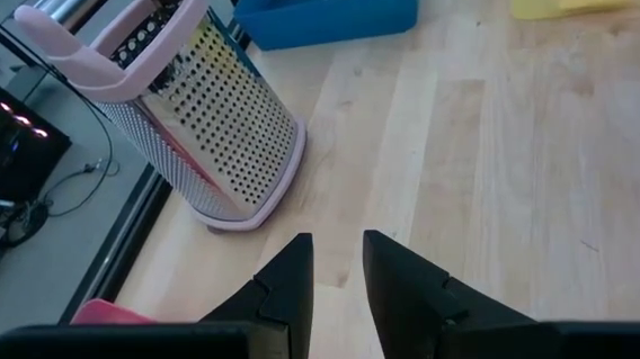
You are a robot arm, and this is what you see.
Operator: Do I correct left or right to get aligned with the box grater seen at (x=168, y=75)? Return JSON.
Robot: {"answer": "left"}
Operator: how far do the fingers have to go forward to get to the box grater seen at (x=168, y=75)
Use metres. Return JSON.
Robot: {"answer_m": 0.175}
